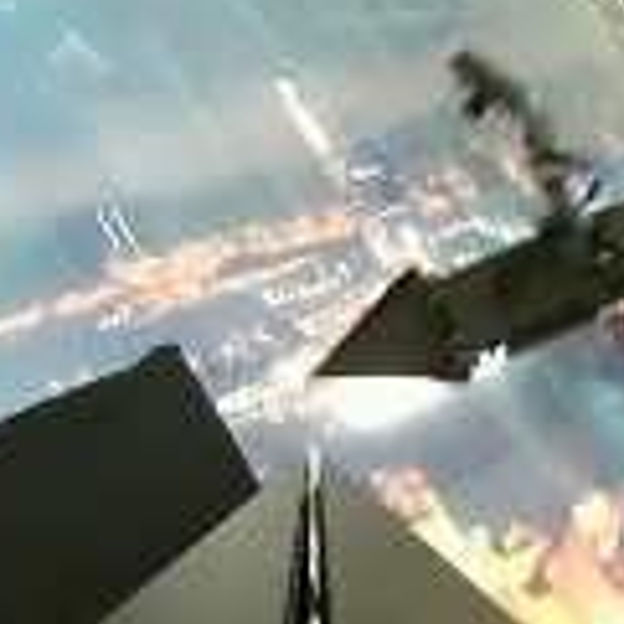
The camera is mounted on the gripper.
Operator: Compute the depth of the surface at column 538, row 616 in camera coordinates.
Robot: 0.795 m
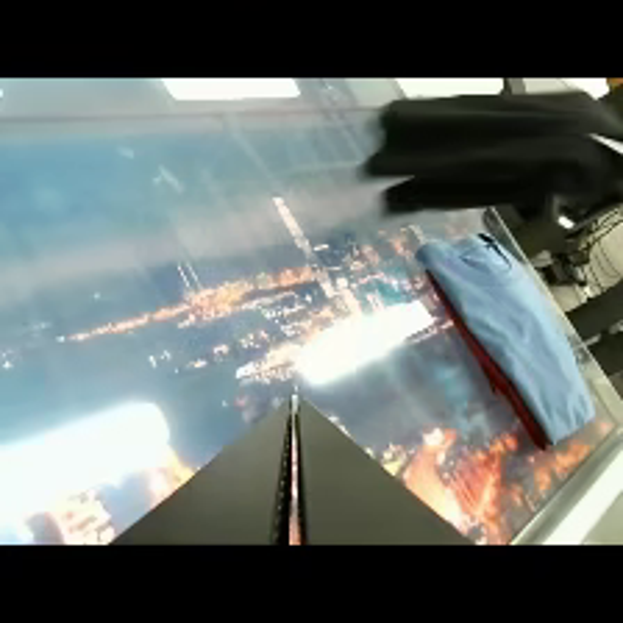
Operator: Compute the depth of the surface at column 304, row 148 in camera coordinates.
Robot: 0.996 m
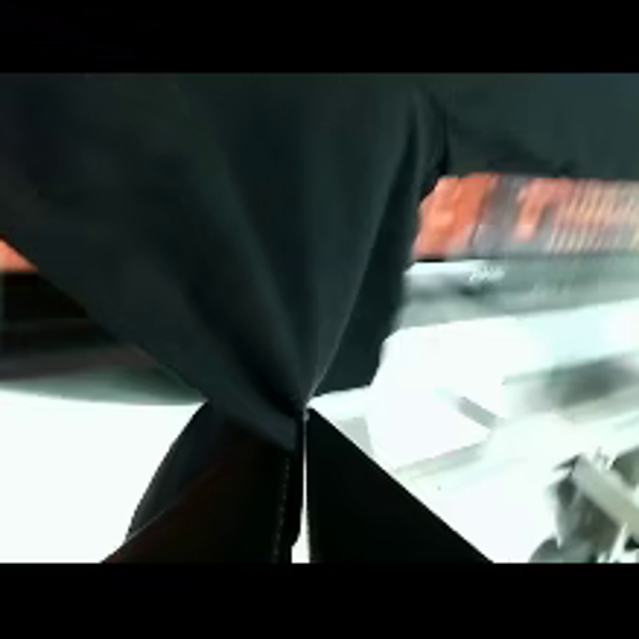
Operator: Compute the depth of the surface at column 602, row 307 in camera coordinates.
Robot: 0.450 m
